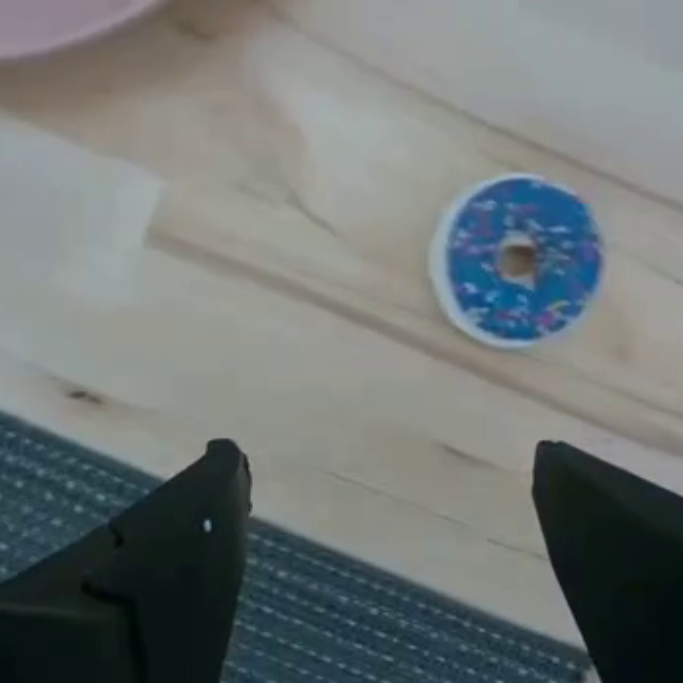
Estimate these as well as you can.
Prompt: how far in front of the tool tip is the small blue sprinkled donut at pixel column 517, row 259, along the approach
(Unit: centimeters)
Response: 8 centimetres

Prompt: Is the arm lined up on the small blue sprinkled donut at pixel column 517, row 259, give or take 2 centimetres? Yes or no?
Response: no

